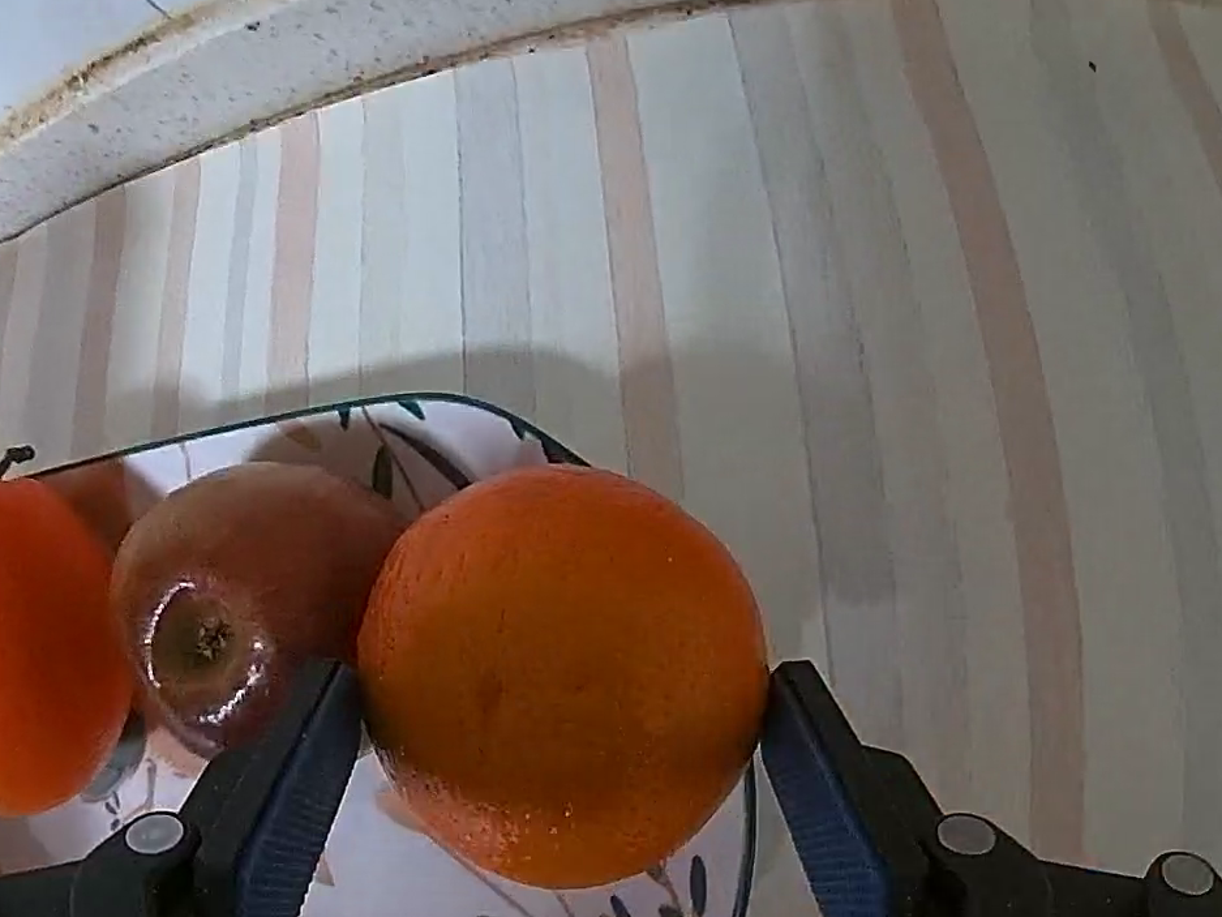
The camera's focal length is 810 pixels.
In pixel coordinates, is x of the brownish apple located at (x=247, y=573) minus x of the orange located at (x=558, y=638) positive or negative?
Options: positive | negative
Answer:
negative
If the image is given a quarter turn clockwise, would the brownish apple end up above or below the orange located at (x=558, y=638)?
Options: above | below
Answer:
above
